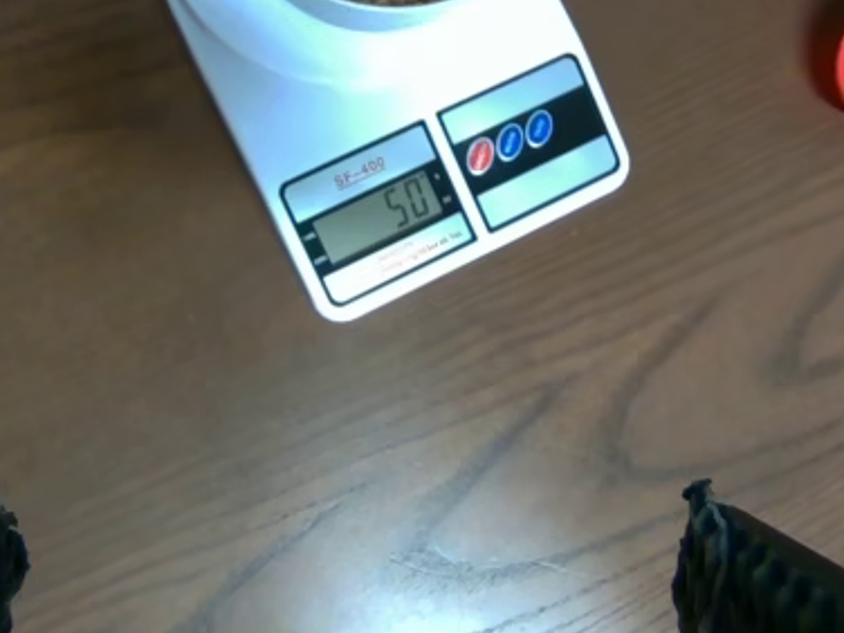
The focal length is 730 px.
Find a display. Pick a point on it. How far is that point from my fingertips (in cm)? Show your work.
Where the fingertips would meet: at (350, 545), depth ≈ 9.5 cm
Display: at (398, 207), depth ≈ 30.2 cm
Forward = object depth - fingertip depth = 30.2 - 9.5 = 20.7 cm
Right of the fingertips ≈ 1.8 cm
Down from the fingertips ≈ -6.6 cm
Distance = sqrt(forward^2 + right^2 + down^2) = sqrt(20.7^2 + 1.8^2 + (-6.6)^2) = 21.8 cm
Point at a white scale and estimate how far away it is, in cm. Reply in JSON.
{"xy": [427, 133], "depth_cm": 30.3}
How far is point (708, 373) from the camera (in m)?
0.33
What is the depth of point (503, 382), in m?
0.32
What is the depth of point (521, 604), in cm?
31.6
